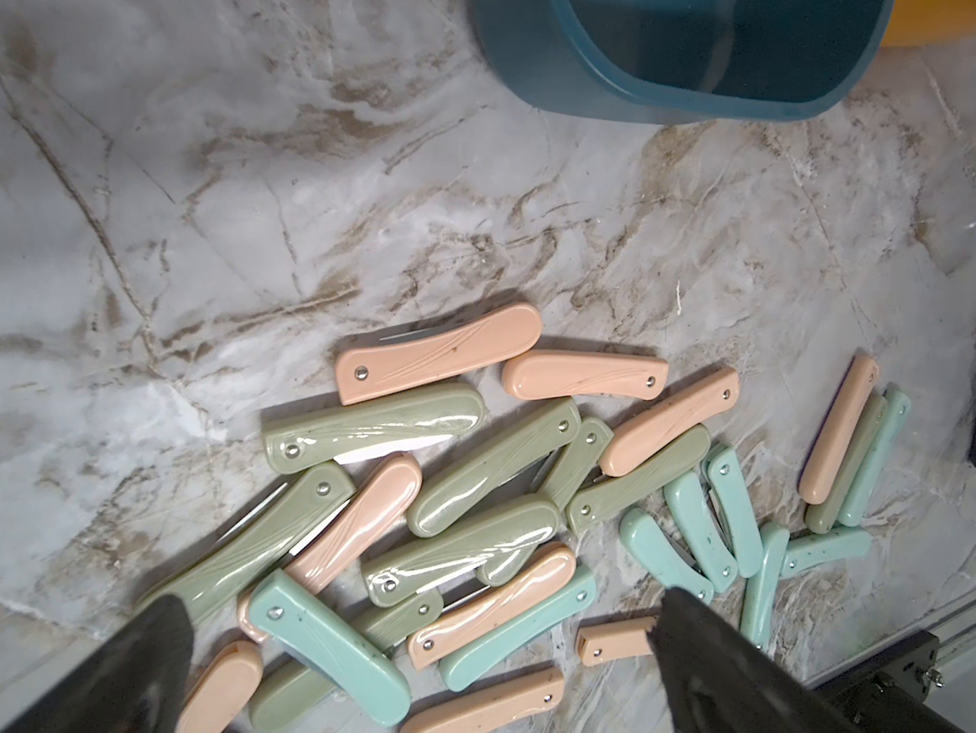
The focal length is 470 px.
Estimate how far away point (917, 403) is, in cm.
36.0
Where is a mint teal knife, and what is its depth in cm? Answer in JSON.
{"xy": [897, 413], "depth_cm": 33.7}
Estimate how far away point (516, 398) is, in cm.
23.6
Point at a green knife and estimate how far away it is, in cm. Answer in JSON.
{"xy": [307, 627], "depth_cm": 19.8}
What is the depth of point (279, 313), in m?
0.190
